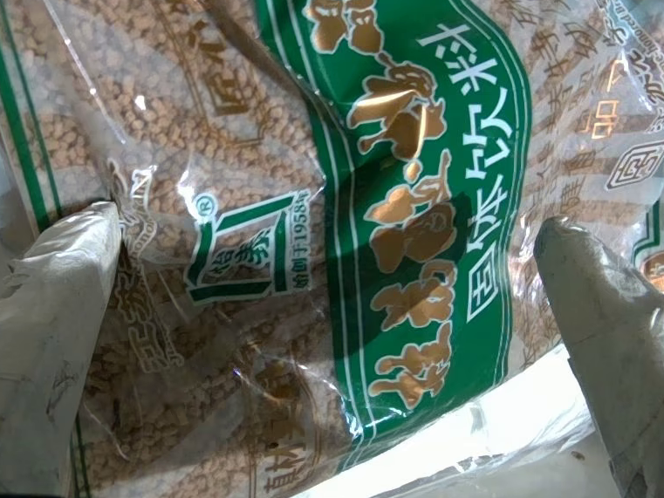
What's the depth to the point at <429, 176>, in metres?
0.163

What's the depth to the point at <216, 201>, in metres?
0.147

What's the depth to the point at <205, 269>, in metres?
0.151

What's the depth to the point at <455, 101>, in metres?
0.160

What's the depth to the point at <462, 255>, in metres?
0.174

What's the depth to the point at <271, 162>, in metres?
0.150

